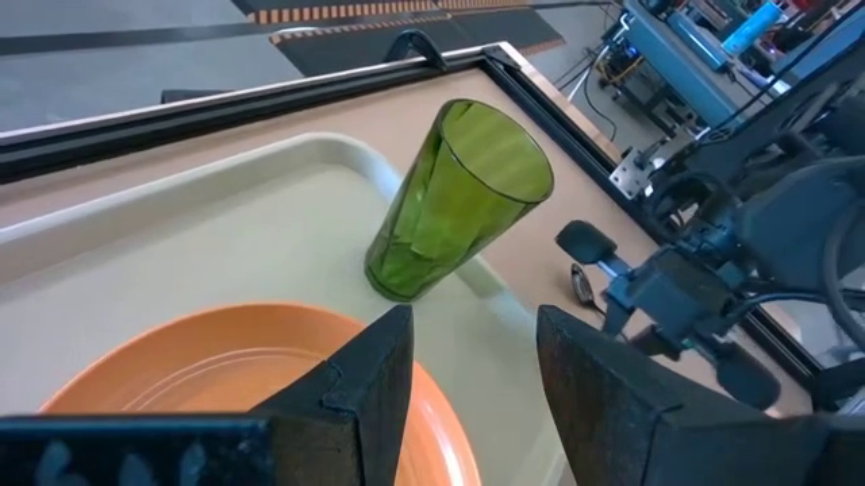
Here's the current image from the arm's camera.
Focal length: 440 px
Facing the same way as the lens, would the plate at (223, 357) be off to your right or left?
Left
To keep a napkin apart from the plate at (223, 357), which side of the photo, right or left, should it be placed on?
Right
